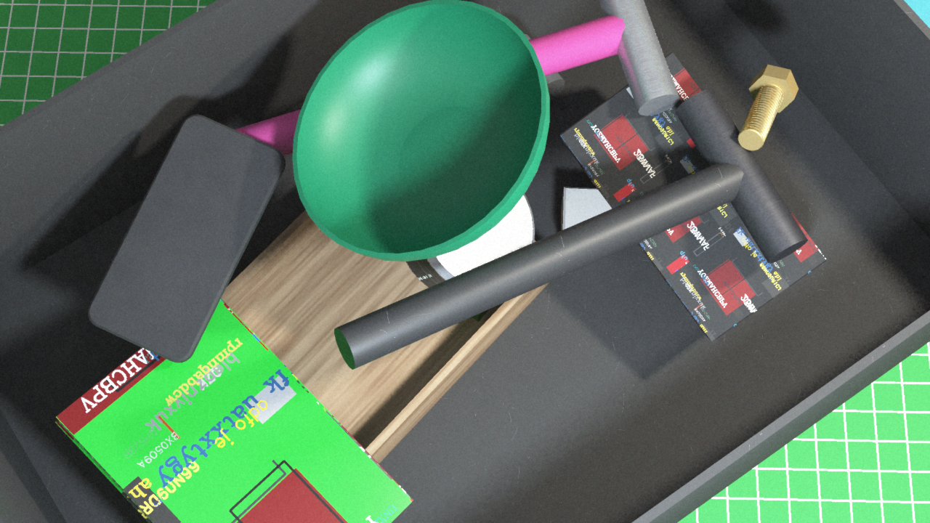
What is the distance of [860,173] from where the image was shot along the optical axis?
960mm

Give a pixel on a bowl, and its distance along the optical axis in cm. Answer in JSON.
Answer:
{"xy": [422, 131], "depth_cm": 84.0}

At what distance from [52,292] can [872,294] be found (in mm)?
564

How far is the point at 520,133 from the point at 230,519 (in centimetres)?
28.8

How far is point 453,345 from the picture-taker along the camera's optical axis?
0.92m

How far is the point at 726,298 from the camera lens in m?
0.85

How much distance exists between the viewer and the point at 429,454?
89.7cm

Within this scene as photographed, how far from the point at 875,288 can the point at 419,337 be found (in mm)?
360

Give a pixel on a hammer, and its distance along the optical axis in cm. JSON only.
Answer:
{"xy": [593, 240], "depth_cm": 77.7}

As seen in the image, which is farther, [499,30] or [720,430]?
[720,430]

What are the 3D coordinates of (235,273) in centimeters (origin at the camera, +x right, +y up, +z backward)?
(-15.9, -0.8, -94.2)

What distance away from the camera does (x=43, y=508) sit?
2.764 ft

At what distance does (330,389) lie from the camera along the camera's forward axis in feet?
2.98

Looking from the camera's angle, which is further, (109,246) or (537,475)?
(109,246)

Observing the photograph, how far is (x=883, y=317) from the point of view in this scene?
36.39 inches

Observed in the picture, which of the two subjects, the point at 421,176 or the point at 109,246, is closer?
the point at 421,176

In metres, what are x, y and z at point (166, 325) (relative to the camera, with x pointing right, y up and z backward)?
(-0.181, -0.039, -0.825)

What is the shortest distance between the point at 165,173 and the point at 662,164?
31.0cm

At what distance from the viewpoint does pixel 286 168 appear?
0.97 m
